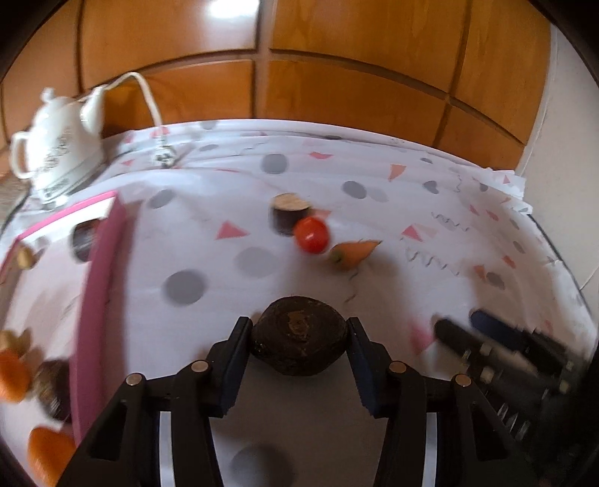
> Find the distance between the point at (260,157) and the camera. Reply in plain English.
Somewhere near 249 mm.
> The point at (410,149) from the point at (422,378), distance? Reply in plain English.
Close to 449 mm.
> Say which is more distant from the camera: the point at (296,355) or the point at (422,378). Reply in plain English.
I think the point at (296,355).
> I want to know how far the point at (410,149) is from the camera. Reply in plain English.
Looks like 381 mm.
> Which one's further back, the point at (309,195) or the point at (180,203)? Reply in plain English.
The point at (309,195) is the farther one.
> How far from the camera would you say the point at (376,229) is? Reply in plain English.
Roughly 210 mm from the viewpoint.
